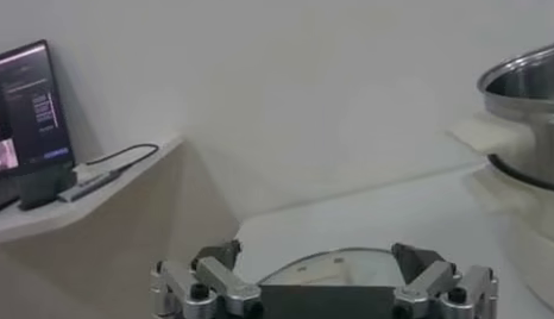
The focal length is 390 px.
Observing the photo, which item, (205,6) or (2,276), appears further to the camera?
(2,276)

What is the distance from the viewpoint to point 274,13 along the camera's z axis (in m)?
0.693

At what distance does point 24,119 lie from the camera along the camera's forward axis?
31.30 inches

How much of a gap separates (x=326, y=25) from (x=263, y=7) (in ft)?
0.383

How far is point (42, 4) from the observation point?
0.765 m

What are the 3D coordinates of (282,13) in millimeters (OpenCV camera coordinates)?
(10, -258, 690)

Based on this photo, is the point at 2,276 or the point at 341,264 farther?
the point at 2,276

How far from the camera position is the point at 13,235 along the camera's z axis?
0.496 meters

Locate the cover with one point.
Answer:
(325, 266)

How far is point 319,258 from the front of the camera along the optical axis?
0.567 metres

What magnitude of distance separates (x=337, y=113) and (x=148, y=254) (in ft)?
1.716

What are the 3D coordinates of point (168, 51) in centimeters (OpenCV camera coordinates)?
(-20.4, -20.3, 74.8)

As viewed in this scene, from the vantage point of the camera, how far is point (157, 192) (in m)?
0.841

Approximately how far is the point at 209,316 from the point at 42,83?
0.791m

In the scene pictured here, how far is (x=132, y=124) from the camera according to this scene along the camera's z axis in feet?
2.642

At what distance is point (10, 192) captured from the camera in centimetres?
67.2

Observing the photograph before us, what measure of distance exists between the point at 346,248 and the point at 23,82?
0.695 meters

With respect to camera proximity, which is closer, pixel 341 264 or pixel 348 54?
pixel 341 264
